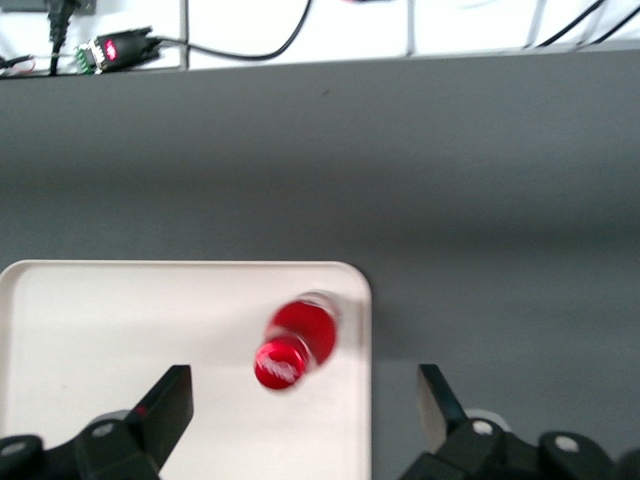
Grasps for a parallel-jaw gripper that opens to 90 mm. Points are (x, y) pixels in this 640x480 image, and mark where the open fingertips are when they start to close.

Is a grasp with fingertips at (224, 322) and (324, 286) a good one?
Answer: No

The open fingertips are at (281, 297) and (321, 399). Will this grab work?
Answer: Yes

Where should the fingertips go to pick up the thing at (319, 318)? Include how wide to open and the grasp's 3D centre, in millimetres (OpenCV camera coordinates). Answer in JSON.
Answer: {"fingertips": [[279, 299], [303, 408]], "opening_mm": 80, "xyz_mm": [-24, 82, 279]}

